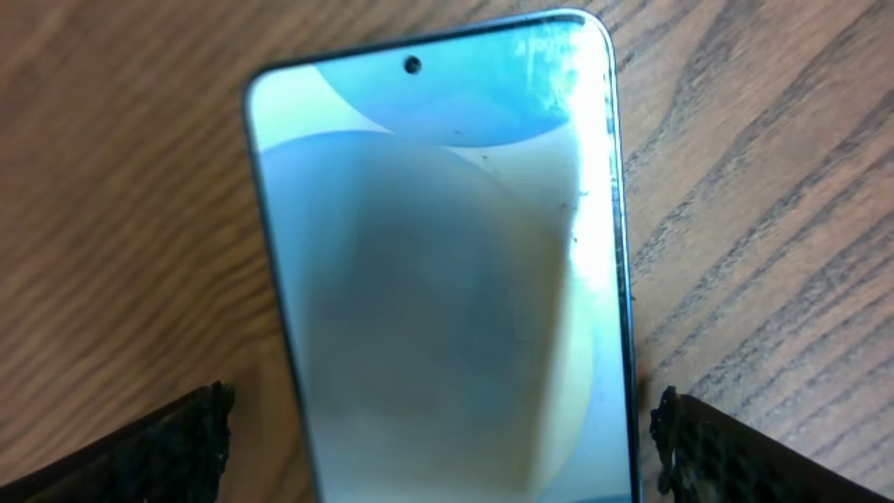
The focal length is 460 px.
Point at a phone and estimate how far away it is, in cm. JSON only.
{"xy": [436, 440], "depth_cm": 10.3}
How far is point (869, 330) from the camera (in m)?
0.10
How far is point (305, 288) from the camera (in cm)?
9.9
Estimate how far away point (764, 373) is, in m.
0.10
